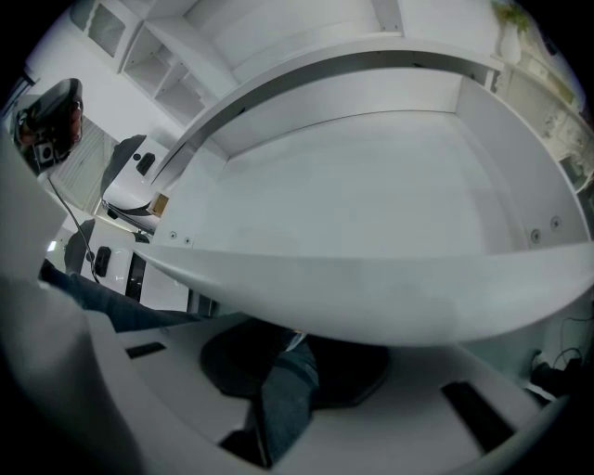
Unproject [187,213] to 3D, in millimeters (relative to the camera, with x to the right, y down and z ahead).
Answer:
(-200, -41, 215)

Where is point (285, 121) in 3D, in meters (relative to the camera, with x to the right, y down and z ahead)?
(-0.022, -0.226, 0.230)

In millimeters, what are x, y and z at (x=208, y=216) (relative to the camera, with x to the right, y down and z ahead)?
(-159, -36, 227)

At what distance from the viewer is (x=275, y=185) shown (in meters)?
0.19

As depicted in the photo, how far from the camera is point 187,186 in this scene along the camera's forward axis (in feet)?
0.71

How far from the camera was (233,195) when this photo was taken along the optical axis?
218mm

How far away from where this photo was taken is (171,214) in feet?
0.63

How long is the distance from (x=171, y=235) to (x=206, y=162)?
185 millimetres

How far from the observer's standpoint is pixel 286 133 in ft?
0.78

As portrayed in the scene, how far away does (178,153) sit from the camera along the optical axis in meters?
0.26

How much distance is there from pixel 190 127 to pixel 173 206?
0.549 ft

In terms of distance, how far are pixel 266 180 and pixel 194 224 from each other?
0.520 feet

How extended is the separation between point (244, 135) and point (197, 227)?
224 mm

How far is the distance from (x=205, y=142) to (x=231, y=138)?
0.07m

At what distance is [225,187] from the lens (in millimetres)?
240

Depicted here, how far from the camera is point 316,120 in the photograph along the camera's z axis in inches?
8.32

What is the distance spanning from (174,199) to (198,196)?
0.05m

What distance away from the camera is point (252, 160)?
23.9 centimetres

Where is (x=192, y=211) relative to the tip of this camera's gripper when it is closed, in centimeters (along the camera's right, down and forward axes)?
(-18.6, -9.9, 11.7)
